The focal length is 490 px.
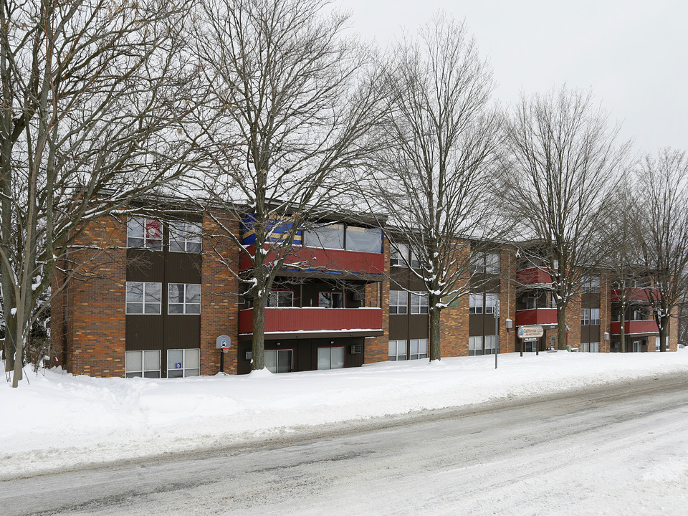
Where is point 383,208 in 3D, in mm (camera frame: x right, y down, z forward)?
(1527, -1941, 19174)

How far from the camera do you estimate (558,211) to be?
2405cm

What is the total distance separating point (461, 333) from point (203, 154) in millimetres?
21931

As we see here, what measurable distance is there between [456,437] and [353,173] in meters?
10.8

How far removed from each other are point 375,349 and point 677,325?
3552cm

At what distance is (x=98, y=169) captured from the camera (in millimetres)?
10626

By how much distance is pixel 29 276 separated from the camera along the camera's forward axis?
1038 cm

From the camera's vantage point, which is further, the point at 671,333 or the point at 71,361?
the point at 671,333

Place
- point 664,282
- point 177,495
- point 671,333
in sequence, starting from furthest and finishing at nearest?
point 671,333 > point 664,282 > point 177,495

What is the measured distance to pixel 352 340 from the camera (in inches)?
982

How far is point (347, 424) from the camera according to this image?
10251mm

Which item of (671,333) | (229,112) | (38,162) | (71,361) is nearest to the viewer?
(38,162)

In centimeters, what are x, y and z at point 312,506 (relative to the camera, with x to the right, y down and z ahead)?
(-37, 293, 583)

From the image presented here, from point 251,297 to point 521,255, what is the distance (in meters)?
15.6

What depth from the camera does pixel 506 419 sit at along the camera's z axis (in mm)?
10721

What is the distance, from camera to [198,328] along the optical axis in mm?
20748

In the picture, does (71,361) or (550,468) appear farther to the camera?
(71,361)

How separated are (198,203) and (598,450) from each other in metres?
12.4

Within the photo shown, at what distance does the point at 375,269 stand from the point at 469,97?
8656 millimetres

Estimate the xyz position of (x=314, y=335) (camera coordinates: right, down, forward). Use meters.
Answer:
(-1.29, 3.36, 21.55)

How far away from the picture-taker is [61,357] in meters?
19.9

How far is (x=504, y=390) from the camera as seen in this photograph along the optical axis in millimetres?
14283

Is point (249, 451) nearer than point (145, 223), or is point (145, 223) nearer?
point (249, 451)
